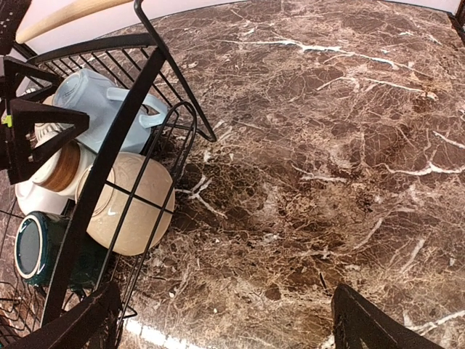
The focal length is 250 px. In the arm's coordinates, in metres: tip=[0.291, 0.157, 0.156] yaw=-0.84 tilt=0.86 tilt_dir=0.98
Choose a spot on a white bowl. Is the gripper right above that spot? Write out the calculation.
White bowl: at (34, 198)
Going straight down, the gripper lands at: (268, 282)
Gap right in the picture ≈ -0.298 m
Gap up in the picture ≈ 0.087 m
Picture right, in the arm's axes = (cos(yaw), sin(yaw)) = (cos(-0.84), sin(-0.84)) = (0.667, -0.745)
Picture up, in the arm's axes = (-sin(yaw), cos(yaw)) = (0.745, 0.667)
Move = gap right * picture right + gap up * picture up = -0.298 * (0.667, -0.745) + 0.087 * (0.745, 0.667) = (-0.134, 0.280) m
Target = tip + move = (0.291, 0.157) + (-0.134, 0.280) = (0.157, 0.437) m
Length of the move = sqrt((-0.134)^2 + 0.280^2) = 0.310 m
Lined up (within 0.02 m)? 0.310 >= 0.02, so no
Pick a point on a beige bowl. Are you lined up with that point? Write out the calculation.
Beige bowl: at (142, 214)
Going straight down, the gripper lands at: (268, 282)
Gap right in the picture ≈ -0.104 m
Gap up in the picture ≈ 0.061 m
Picture right, in the arm's axes = (cos(yaw), sin(yaw)) = (cos(-0.84), sin(-0.84)) = (0.667, -0.745)
Picture up, in the arm's axes = (-sin(yaw), cos(yaw)) = (0.745, 0.667)
Move = gap right * picture right + gap up * picture up = -0.104 * (0.667, -0.745) + 0.061 * (0.745, 0.667) = (-0.024, 0.118) m
Target = tip + move = (0.291, 0.157) + (-0.024, 0.118) = (0.267, 0.275) m
Length of the move = sqrt((-0.024)^2 + 0.118^2) = 0.120 m
Lined up (within 0.02 m)? 0.120 >= 0.02, so no
